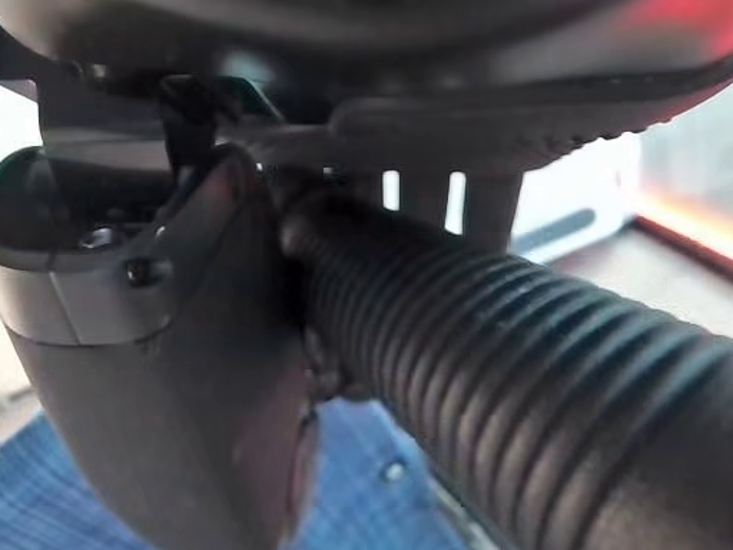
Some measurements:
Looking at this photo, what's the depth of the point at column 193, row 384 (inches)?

2.4 in

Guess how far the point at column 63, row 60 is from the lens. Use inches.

2.2 in

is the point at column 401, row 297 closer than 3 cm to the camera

nope

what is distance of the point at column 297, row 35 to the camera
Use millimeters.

47 mm

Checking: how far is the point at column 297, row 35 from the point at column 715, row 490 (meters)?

0.059 m

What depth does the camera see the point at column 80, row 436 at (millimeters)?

64 mm

